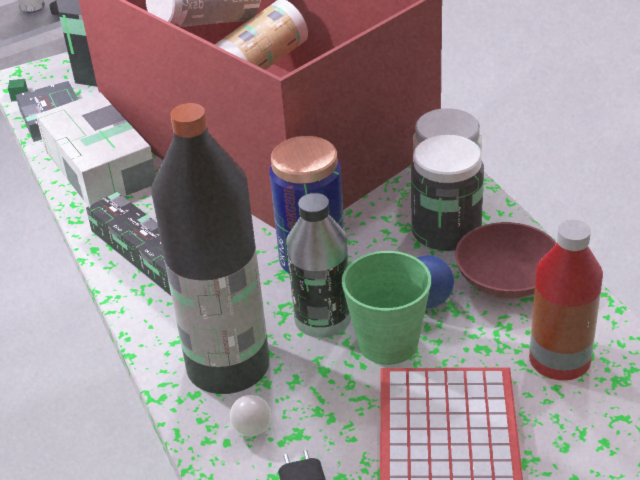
Q: How far apart, point to point, are the bowl at (x=503, y=258) and the plug at (x=301, y=469), in meters?
A: 0.38
Q: The cube at (x=16, y=88) — depth, in meters?
A: 1.57
Q: The plug at (x=301, y=469) is how far from the camera, in meters?
A: 1.02
Q: Tell me how far into the scene the point at (x=387, y=362) sits, measured from the camera. Measure in meters.
A: 1.14
Q: what depth is the ball at (x=250, y=415) at
Measure in meters.
A: 1.06
Q: How far would I have to move to get from the cube at (x=16, y=88) to the point at (x=249, y=288) in a straight line, in meters?
A: 0.68
Q: the bowl at (x=503, y=258) or the point at (x=212, y=239) nearer to camera
A: point at (x=212, y=239)
